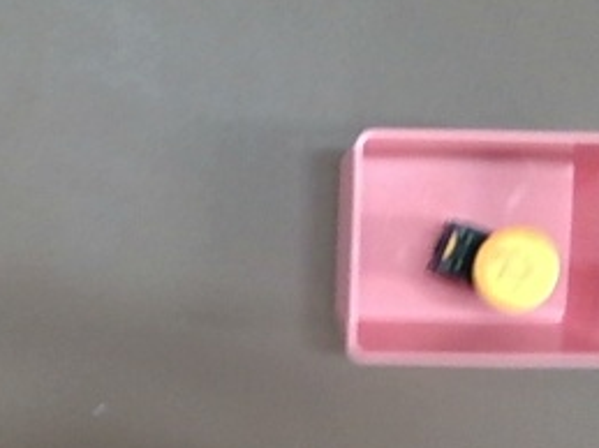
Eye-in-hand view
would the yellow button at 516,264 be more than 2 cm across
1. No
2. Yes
2
